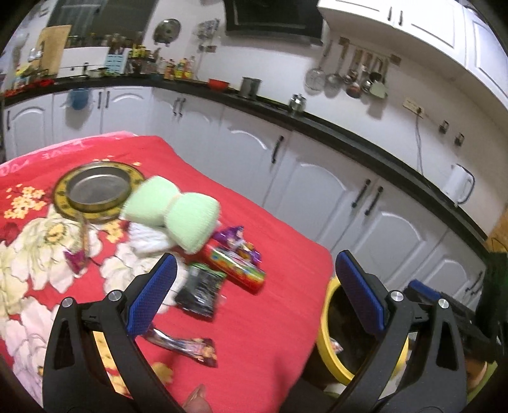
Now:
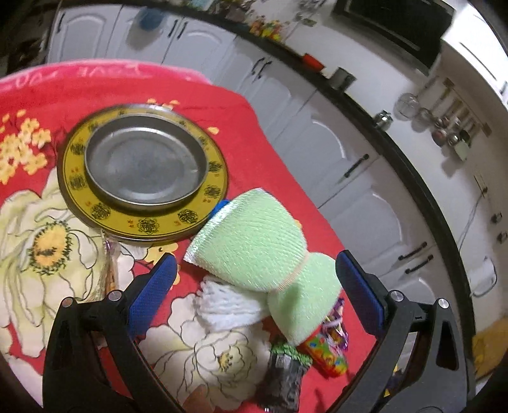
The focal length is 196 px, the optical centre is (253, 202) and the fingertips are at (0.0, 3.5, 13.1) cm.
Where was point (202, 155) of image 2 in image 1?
[129, 178]
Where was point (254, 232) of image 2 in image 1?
[148, 192]
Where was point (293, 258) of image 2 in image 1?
[169, 197]
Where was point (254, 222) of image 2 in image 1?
[148, 189]
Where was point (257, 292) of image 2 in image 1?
[159, 225]
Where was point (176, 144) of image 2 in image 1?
[114, 178]
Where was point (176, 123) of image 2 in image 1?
[112, 166]
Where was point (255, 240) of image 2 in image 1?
[148, 195]
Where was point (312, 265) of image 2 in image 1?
[183, 198]
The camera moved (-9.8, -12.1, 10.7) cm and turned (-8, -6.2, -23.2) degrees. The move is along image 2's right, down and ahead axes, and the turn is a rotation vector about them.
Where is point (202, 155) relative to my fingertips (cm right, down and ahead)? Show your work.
Match in image 1: (129, 178)
Lens distortion: too large to triangulate
Depth ≈ 21.8 cm
Right of the camera ≈ -6.0 cm
Down from the camera ≈ -5.4 cm
From the fingertips = (right, down, depth) − fingertips = (-6.0, -5.4, 21.8) − (0.0, 3.5, 13.1) = (-6.0, -8.9, 8.7) cm
Would closing now pinch that exact spot? no
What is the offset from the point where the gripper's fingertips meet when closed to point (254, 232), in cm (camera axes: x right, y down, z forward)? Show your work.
Match in image 1: (148, 192)
Lens distortion: too large to triangulate
Depth ≈ 14.4 cm
Right of the camera = (x − centre x) × depth ÷ focal length = (254 − 253) × 14.4 ÷ 196 = 0.1 cm
Down from the camera = (y − centre y) × depth ÷ focal length = (232 − 202) × 14.4 ÷ 196 = 2.2 cm
From the fingertips = (right, down, depth) − fingertips = (0.1, 2.2, 14.4) − (0.0, 3.5, 13.1) = (0.1, -1.3, 1.3) cm
Would closing now pinch that exact spot? no
